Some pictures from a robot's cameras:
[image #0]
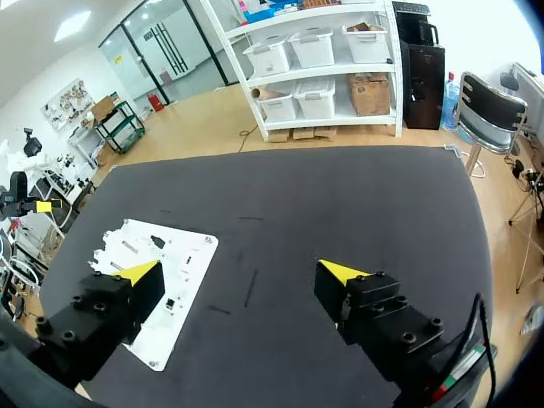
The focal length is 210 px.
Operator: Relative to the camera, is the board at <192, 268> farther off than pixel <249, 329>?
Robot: Yep
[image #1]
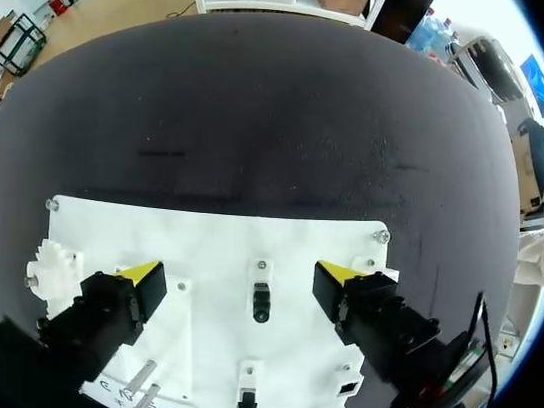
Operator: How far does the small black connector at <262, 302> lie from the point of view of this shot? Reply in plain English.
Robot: 0.09 metres or so.
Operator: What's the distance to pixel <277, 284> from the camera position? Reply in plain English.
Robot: That's 0.13 metres.
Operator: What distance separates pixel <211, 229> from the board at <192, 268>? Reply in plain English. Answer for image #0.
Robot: 0.08 metres
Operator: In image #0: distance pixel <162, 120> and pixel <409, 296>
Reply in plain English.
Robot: Around 3.56 metres.
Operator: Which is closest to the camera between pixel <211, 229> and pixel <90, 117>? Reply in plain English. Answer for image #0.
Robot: Closer: pixel <211, 229>
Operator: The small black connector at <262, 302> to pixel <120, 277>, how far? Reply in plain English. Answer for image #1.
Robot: Around 0.06 metres, point to point.
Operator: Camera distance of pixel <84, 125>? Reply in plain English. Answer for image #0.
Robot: Looks like 2.44 metres.
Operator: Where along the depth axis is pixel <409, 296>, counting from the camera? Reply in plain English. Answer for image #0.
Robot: 0.21 metres.
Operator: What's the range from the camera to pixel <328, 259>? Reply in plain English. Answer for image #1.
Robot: Maybe 0.14 metres.
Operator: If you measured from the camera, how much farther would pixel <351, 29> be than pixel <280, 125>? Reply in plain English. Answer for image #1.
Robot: Around 0.02 metres deeper.
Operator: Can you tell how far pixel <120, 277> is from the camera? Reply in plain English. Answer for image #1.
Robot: It's roughly 0.07 metres from the lens.
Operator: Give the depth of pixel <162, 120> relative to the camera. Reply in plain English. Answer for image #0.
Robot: About 2.86 metres from the camera.
